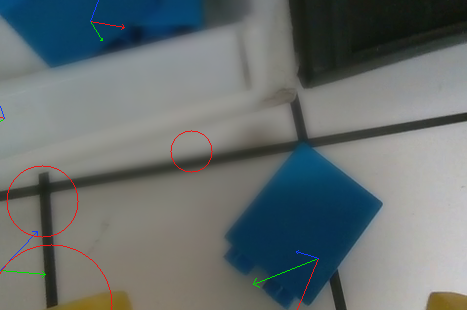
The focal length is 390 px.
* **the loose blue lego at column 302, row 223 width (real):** 3.2 centimeters.
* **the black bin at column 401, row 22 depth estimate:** 12.0 centimeters.
